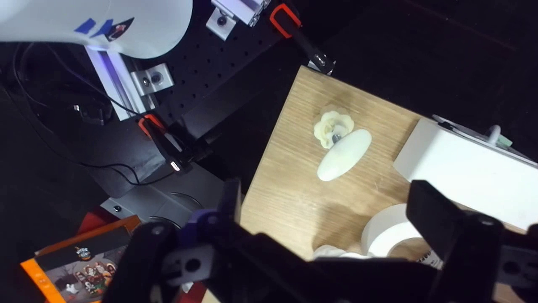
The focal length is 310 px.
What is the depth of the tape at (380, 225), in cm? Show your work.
Physical span ~ 5.5 cm
Edge pixels: (377, 213), (393, 247)
Span in pixels = sqrt((393 - 377)**2 + (247 - 213)**2) = 38 px
Depth = focal length * physical span / span in pixels = 310 * 5.5 / 38 = 44.9 cm
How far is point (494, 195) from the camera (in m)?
0.396
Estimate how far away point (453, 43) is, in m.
1.170
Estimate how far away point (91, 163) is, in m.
0.529
